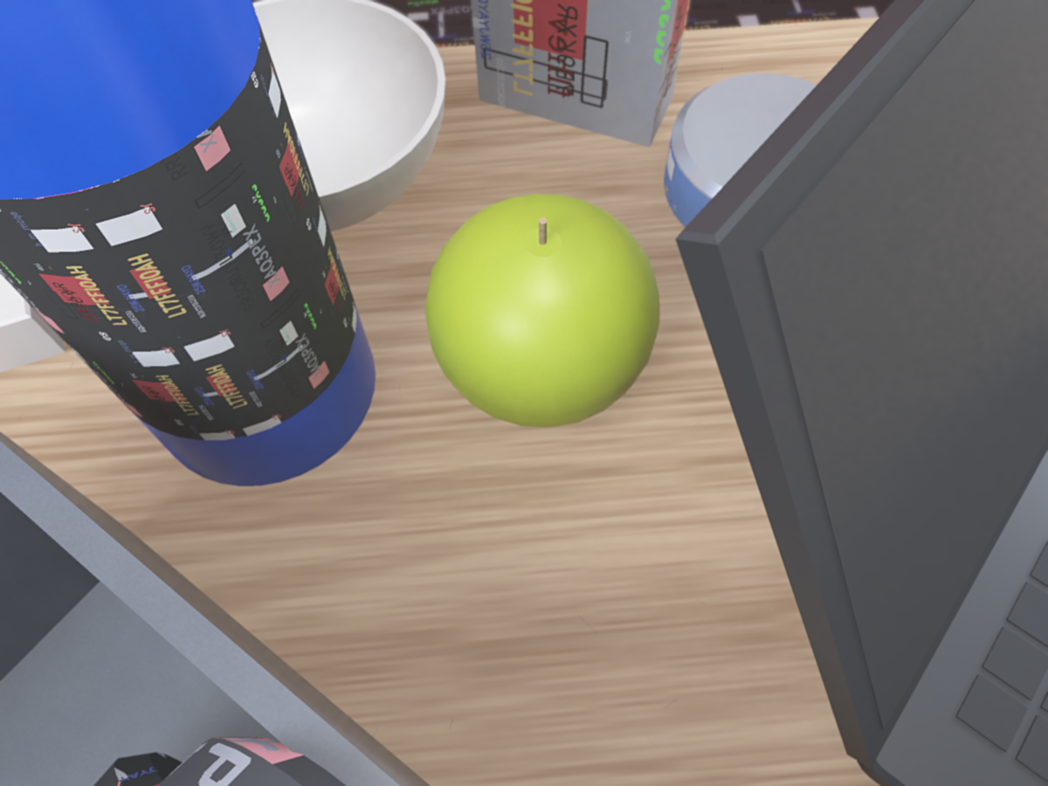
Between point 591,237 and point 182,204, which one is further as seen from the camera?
point 591,237

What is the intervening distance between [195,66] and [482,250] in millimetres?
112

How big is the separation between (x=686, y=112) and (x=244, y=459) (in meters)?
0.231

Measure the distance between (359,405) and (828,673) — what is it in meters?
0.185

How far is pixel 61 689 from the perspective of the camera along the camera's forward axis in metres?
0.265

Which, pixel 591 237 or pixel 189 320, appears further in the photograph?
pixel 591 237

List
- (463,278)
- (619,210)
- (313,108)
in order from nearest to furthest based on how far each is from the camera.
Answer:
1. (463,278)
2. (619,210)
3. (313,108)

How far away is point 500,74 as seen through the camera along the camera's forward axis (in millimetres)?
382

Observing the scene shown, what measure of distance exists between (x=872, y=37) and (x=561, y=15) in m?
0.224

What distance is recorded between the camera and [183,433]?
26.5 cm

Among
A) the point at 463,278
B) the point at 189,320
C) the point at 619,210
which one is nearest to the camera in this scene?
the point at 189,320

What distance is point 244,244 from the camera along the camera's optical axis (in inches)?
8.09

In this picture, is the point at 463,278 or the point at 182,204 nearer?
the point at 182,204

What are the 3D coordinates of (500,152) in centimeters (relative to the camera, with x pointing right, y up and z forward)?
(-1.1, 11.5, 38.5)

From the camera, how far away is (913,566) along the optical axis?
22.0 cm

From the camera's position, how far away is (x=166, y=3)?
0.153 m

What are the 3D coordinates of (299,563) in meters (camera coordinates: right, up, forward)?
(-0.080, -0.061, 0.288)

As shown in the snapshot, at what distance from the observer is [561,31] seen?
0.349 metres

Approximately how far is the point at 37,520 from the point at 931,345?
20.3 centimetres

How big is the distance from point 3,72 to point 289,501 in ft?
0.605

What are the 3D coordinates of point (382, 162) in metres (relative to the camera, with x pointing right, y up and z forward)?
(-0.066, 0.108, 0.376)

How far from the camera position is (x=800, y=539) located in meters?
0.170

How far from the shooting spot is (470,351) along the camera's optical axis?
262 millimetres
